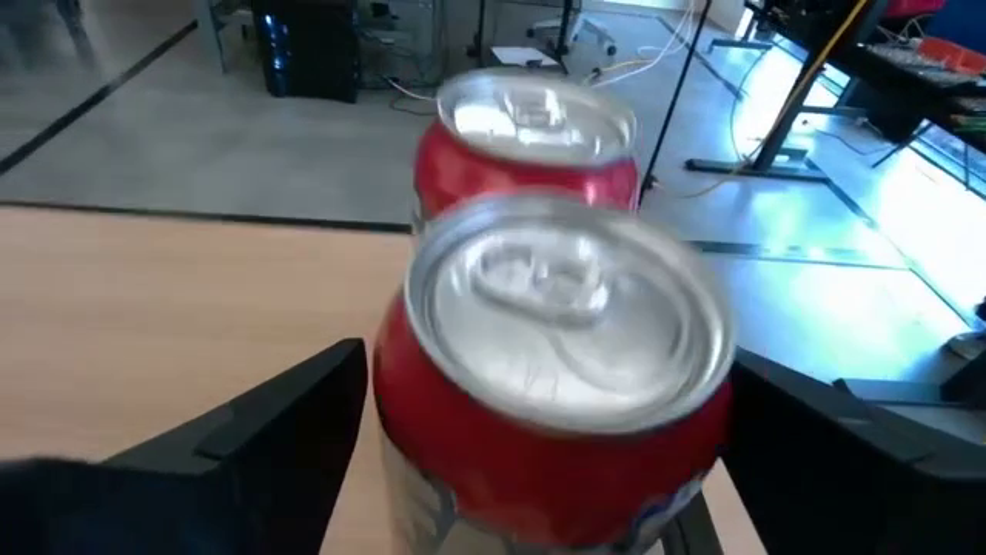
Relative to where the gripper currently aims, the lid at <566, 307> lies 2 mm right and 22 mm up.
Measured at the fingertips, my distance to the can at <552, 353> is 32 mm.
